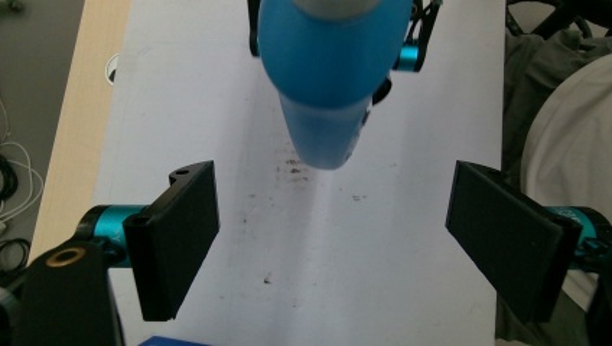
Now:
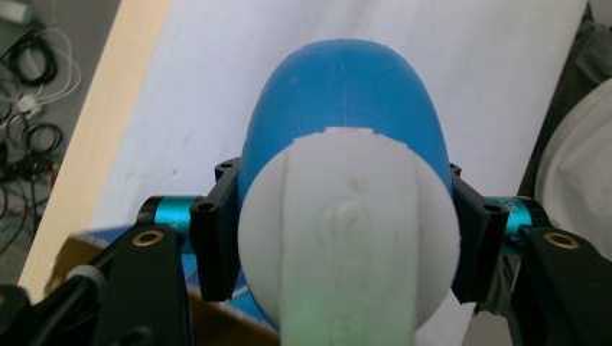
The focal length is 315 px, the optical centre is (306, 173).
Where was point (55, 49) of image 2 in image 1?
[12, 161]
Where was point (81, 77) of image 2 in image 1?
[44, 182]
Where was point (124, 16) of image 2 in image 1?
[64, 128]
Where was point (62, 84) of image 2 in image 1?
[25, 195]
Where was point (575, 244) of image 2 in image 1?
on the gripper
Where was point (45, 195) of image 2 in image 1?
hidden
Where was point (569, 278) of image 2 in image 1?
on the gripper
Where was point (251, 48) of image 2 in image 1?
[200, 132]
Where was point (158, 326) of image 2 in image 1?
on the gripper
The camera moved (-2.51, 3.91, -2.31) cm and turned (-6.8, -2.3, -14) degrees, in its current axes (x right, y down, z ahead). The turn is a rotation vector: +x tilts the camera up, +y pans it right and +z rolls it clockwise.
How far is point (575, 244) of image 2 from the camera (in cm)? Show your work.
Same point in image 1: it moves with the camera, so can't triangulate
Estimated depth: about 6.8 cm
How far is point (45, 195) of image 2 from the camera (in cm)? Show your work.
Same point in image 1: hidden, so can't triangulate
Estimated depth: about 118.3 cm
